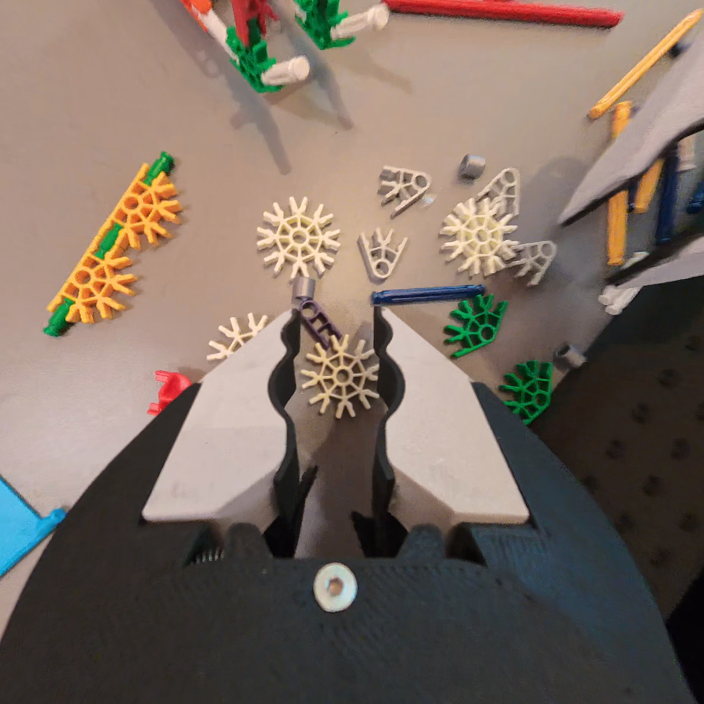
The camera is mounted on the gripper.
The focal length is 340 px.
Query: How much further from the lens than the spot at 256,669 is the grey table located at 39,93, in centimeters?
Result: The grey table located at 39,93 is farther by 10.3 centimeters.
Query: What depth would a depth sensor at the camera report for the small purple connector located at 318,324, in centimeters?
Result: Somewhere near 16.1 centimeters.
Query: Which has the larger depth value, the spot at 317,601 or the cream snowflake connector located at 341,375?
Result: The cream snowflake connector located at 341,375 lies farther out.
Query: How long would a straight line from the grey spacer located at 304,288 to the grey table located at 39,93 be, in centimeters?
Result: It comes to 14.6 centimeters.
